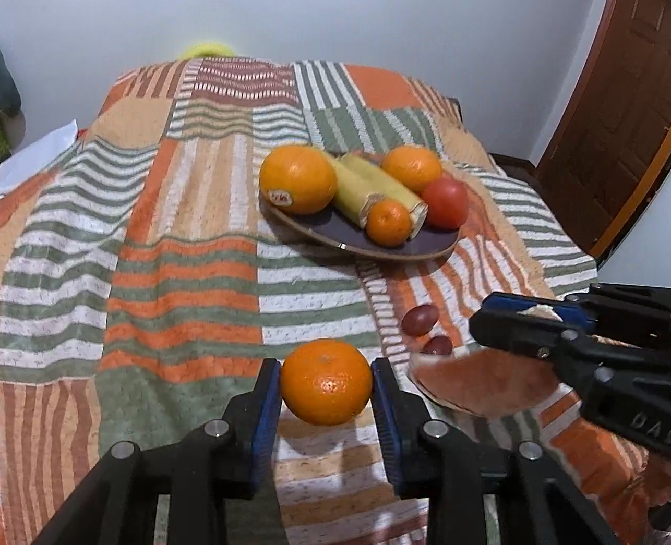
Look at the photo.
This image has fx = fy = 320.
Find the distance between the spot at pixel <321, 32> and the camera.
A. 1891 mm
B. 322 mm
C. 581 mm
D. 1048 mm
D.
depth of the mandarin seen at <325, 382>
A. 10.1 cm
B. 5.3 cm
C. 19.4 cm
A.
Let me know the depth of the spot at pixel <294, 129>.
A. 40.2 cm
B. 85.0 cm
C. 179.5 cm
A.
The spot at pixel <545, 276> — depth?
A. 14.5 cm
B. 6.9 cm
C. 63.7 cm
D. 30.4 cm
D.
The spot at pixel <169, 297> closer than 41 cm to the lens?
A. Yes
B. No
A.
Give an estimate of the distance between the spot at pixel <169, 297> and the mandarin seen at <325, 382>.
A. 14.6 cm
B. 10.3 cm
A.
